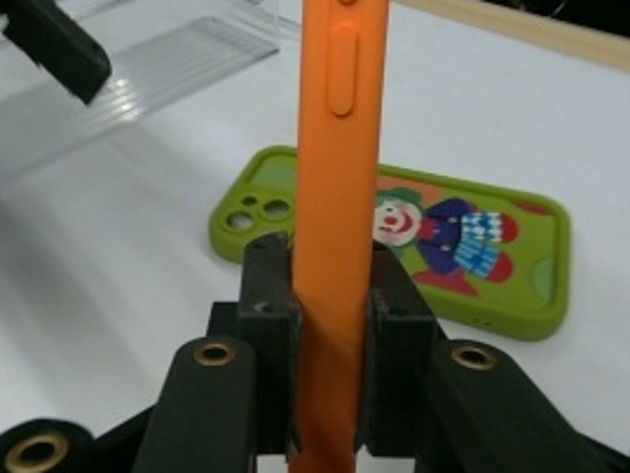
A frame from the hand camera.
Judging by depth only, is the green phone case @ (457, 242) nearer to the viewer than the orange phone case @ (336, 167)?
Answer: Nope
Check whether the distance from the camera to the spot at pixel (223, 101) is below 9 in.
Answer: Nope
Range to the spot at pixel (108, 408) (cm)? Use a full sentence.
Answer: The spot at pixel (108, 408) is at a depth of 17.7 cm.
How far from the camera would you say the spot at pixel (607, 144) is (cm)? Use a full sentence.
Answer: The z-distance from the camera to the spot at pixel (607, 144) is 28.6 cm.
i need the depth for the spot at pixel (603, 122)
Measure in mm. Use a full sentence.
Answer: The z-distance from the camera to the spot at pixel (603, 122) is 301 mm.
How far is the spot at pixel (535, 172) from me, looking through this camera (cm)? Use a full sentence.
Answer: Looking through the camera, the spot at pixel (535, 172) is about 27.1 cm away.
